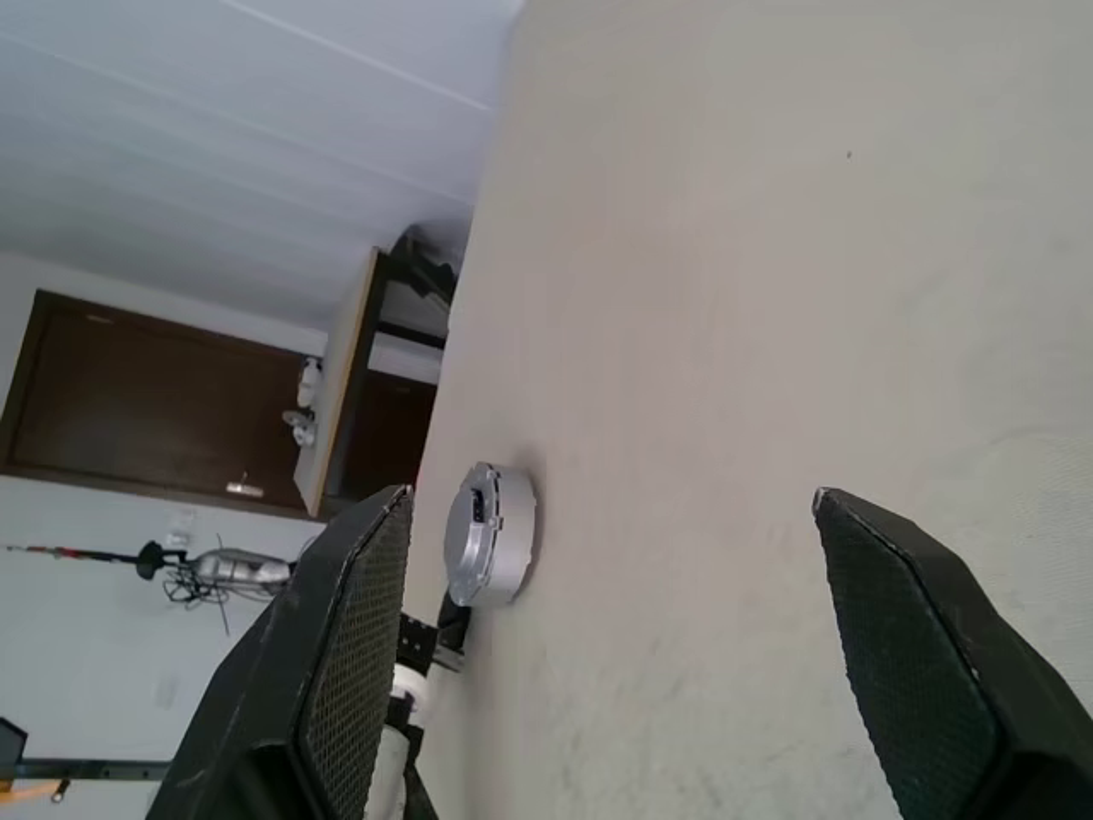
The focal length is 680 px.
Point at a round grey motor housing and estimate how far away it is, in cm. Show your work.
Position in the image: (490, 520)
Edges: (484, 605), (494, 465)
Apparent size = √((494 − 484)² + (605 − 465)²) = 140 px
Physical size ≈ 8.6 cm
Distance = focal length × physical size / apparent size = 680 × 8.6 / 140 = 41.8 cm
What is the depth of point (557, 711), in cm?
33.1
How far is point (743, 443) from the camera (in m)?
0.247
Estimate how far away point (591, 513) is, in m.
0.347
